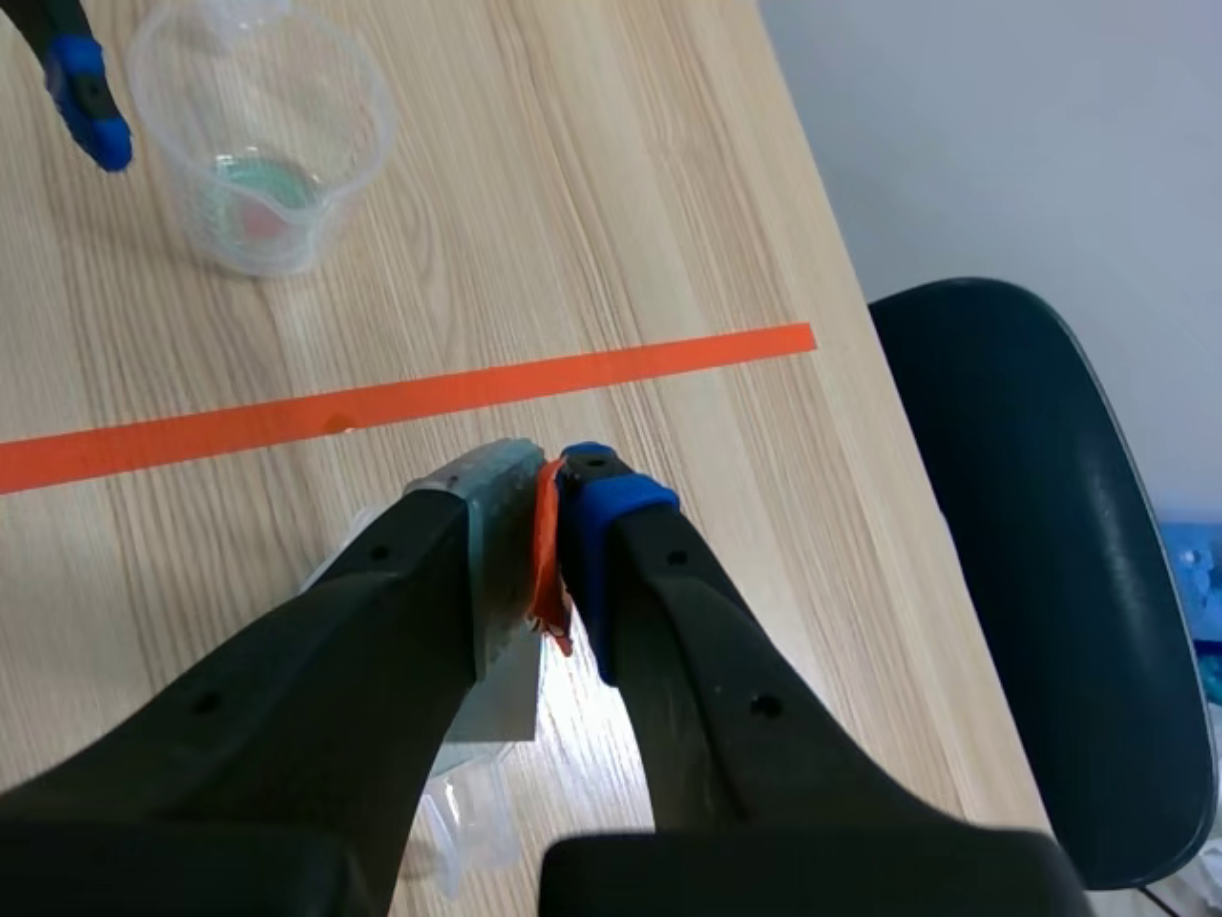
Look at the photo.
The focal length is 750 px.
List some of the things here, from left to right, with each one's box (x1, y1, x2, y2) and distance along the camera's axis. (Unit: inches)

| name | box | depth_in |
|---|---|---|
| orange tape strip | [0, 323, 815, 493] | 11.7 |
| blue plastic object | [44, 34, 132, 172] | 7.3 |
| clear plastic cup | [128, 0, 395, 275] | 14.6 |
| blue plastic object | [561, 443, 680, 684] | 4.1 |
| dark green chair | [871, 279, 1216, 888] | 20.9 |

